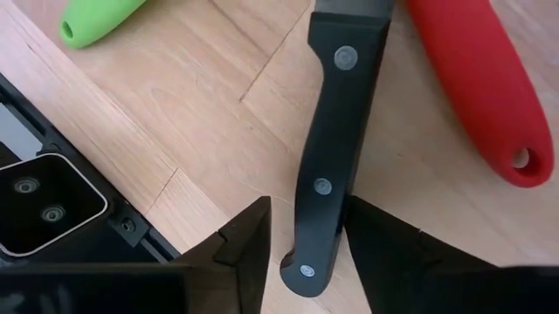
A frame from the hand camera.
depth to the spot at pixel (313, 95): 11 cm
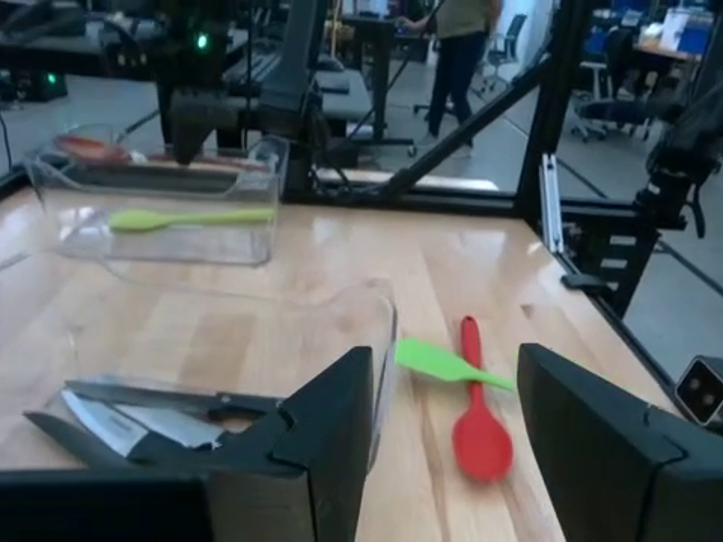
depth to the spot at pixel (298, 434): 7 cm
